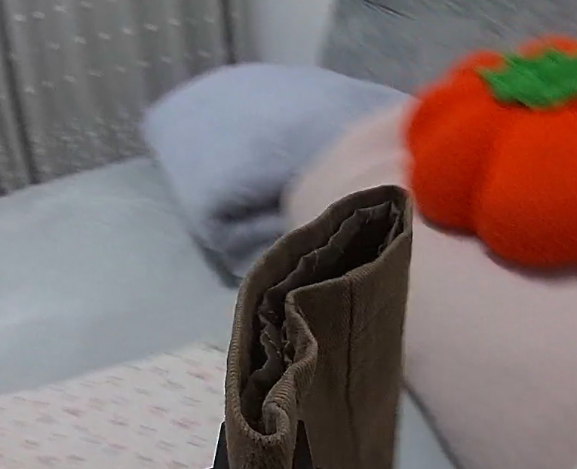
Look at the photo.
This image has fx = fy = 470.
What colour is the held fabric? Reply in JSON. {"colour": "brown"}
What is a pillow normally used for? A pillow is normally used to support the head while resting or sleeping.
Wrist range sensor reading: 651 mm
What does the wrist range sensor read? The wrist range sensor reads 651 mm.
Find the depth of pixel (x=564, y=451). 10.5 inches.
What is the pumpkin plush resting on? The pumpkin plush is resting on the pale pink pillow.
